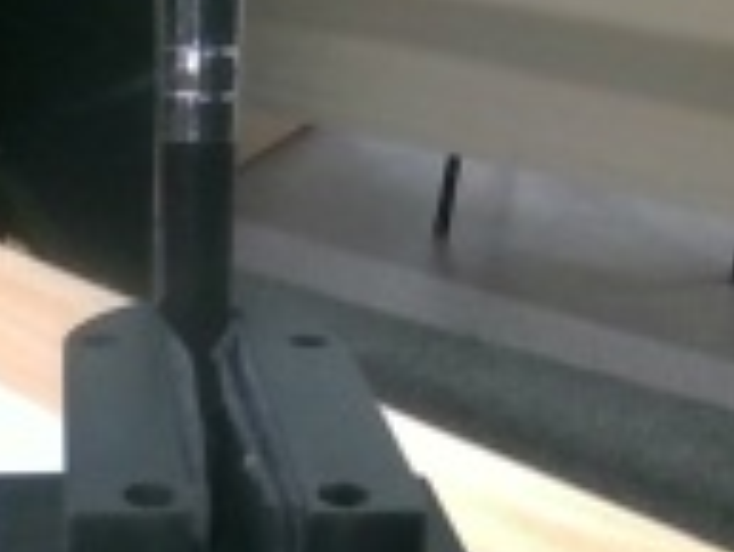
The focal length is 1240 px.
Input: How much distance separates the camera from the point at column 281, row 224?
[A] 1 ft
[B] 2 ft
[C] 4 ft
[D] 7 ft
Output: D
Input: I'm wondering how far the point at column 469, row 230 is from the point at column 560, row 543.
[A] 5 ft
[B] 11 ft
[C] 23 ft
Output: A
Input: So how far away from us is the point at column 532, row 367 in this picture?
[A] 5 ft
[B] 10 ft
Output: A
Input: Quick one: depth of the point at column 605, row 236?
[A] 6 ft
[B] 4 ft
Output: A
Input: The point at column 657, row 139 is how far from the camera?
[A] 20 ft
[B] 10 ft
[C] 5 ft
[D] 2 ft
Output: C
